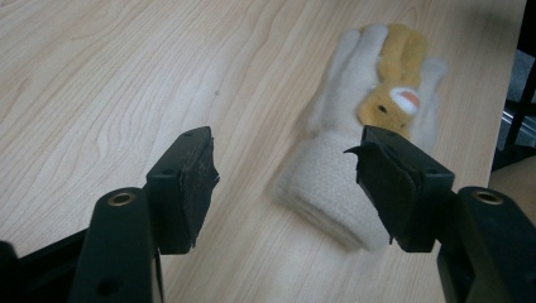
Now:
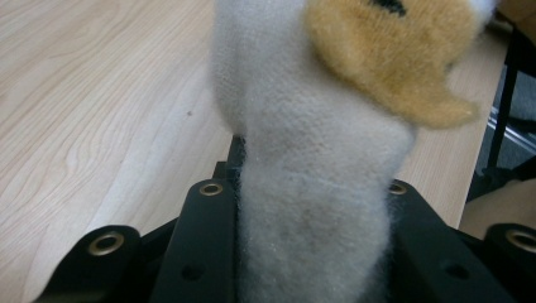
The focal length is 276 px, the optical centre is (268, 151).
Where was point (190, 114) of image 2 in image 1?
[217, 93]
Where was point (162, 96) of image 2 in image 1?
[188, 76]
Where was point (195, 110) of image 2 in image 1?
[222, 90]
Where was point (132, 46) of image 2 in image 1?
[153, 26]
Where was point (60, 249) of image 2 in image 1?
hidden
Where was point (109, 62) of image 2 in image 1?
[131, 43]
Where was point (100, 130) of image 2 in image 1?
[129, 111]
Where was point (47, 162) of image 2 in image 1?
[78, 144]
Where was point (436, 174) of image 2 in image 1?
[461, 147]
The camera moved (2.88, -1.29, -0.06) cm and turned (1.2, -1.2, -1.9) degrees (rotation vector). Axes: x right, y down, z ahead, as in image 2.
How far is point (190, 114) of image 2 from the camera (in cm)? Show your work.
Match in image 1: (217, 93)
Lens distortion: small
With the camera's turn undone = (217, 93) rotated by (-1.2, 1.2, 1.9) degrees = (225, 98)
Shift in x = 225 - 190 = 35 px
Pixels from centre = 225 - 268 = -43 px
Depth = (focal length · move right - pixels from centre · move ahead) / shift = (276 · 2.88 - (-43) · (-0.06)) / 35 = (794.88 - 2.58) / 35 = 792.3 / 35 = 22.6 cm
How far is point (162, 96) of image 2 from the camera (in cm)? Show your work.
Match in image 1: (188, 76)
Lens distortion: small
With the camera's turn undone = (188, 76) rotated by (-1.2, 1.2, 1.9) degrees = (197, 80)
Shift in x = 197 - 162 = 35 px
Pixels from centre = 197 - 268 = -71 px
Depth = (focal length · move right - pixels from centre · move ahead) / shift = (276 · 2.88 - (-71) · (-0.06)) / 35 = (794.88 - 4.26) / 35 = 790.62 / 35 = 22.6 cm
